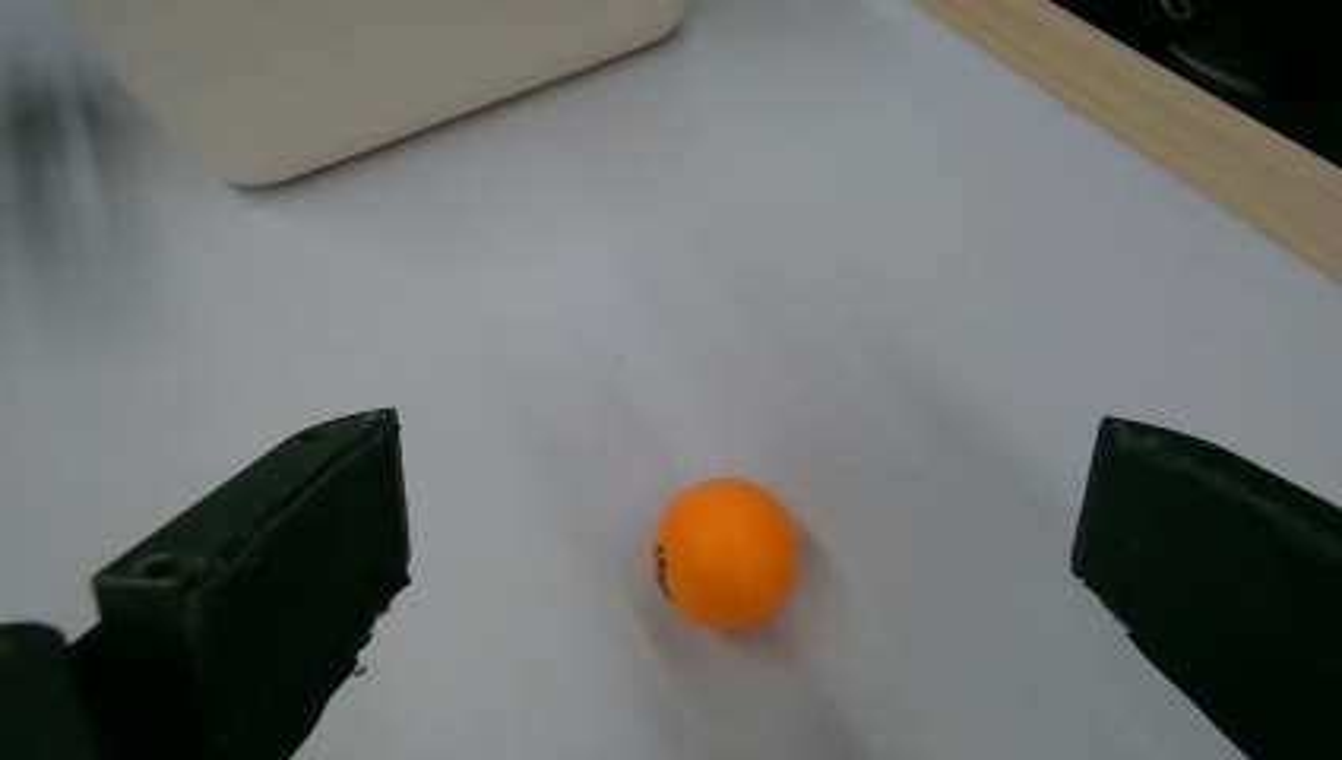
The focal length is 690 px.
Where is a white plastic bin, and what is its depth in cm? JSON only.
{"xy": [381, 74], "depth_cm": 27.4}
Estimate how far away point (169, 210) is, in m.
0.292
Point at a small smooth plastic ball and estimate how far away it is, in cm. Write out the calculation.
Pixel: (726, 555)
Opposite edges: (726, 479), (726, 631)
Apparent size = 631 - 479 = 152 px
Actual size ≈ 3.9 cm
Distance = focal length * actual size / apparent size = 690 * 3.9 / 152 = 17.7 cm
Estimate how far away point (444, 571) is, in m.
0.207
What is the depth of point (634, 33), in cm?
32.3
